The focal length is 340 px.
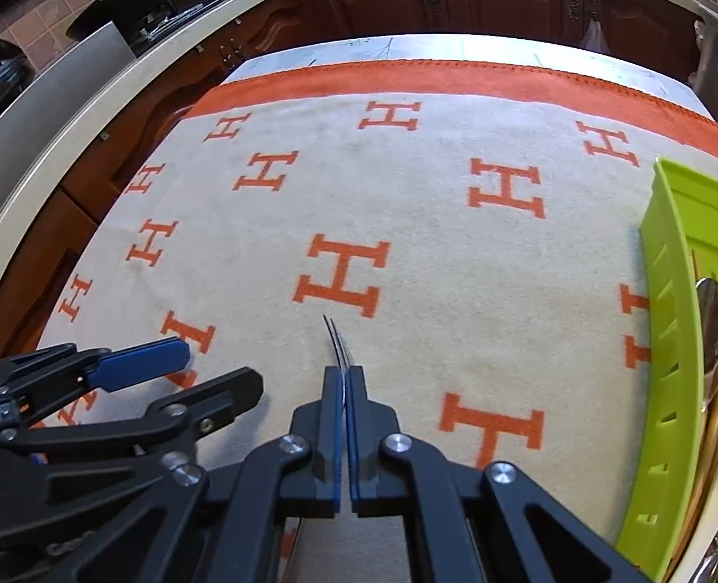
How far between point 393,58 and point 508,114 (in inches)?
6.78

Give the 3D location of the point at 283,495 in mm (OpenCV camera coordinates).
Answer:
(-17, 47, 66)

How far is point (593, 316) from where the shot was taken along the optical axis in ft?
0.446

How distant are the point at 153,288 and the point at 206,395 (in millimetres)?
141

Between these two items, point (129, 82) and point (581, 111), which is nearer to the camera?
point (581, 111)

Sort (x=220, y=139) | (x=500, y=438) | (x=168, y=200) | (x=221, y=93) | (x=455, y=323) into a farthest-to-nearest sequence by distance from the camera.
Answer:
(x=221, y=93), (x=220, y=139), (x=168, y=200), (x=455, y=323), (x=500, y=438)

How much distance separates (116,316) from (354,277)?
0.608ft

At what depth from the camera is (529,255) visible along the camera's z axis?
160 mm

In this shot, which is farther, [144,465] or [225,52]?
[225,52]

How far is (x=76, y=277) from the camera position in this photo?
0.834 ft

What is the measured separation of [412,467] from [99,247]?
34.1cm

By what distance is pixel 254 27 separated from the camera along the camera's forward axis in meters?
0.517

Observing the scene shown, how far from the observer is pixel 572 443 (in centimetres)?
11.3

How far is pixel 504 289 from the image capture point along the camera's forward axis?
15.5 cm

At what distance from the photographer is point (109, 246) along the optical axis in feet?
0.845

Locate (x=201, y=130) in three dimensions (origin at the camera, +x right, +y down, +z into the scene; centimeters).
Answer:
(-17.3, -18.0, 31.8)

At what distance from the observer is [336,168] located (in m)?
0.224
